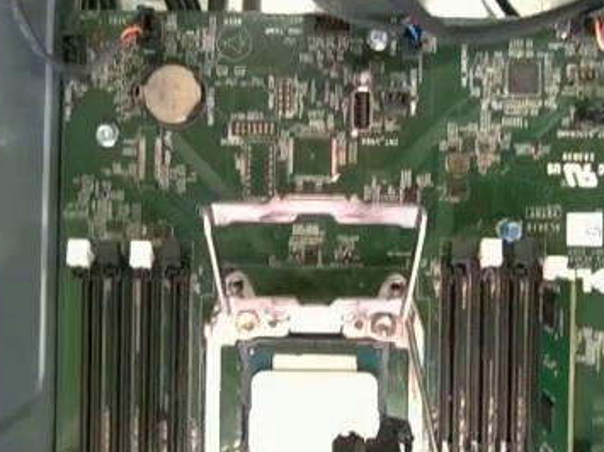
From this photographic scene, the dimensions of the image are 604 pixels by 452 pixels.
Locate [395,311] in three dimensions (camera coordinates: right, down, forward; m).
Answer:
(0.032, 0.029, 0.235)

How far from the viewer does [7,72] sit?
0.202 metres

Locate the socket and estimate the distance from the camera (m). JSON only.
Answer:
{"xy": [225, 444], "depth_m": 0.241}

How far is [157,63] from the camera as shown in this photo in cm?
23.7

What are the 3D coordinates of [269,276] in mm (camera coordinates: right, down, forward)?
(-11, 17, 240)

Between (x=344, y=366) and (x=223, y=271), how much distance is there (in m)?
0.053

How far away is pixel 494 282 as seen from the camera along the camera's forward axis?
0.232 m

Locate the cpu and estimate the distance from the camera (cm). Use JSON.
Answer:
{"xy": [315, 418], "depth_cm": 23.3}

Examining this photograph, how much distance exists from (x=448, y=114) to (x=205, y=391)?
0.129 metres

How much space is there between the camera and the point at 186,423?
0.793ft

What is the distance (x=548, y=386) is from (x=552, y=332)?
0.060 ft

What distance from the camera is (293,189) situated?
0.232 metres

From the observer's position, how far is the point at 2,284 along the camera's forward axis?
206mm

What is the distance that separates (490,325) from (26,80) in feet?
0.573

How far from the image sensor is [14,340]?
8.50 inches

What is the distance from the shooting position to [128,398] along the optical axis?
0.787 feet
